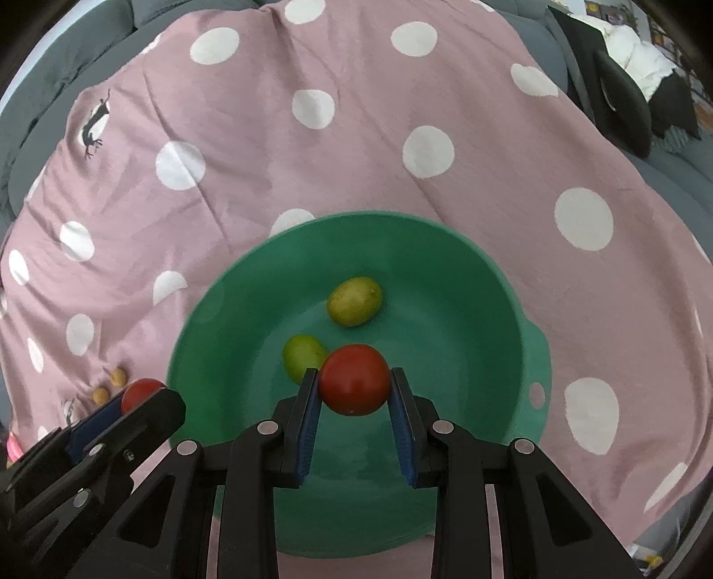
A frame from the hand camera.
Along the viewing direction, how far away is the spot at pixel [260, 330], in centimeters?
21.8 cm

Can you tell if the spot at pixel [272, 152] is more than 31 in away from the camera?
no

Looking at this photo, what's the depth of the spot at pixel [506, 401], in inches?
4.1 in

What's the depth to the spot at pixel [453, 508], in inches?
1.9 in

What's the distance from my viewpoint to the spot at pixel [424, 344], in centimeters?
19.3 cm

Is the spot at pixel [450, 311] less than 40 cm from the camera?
yes

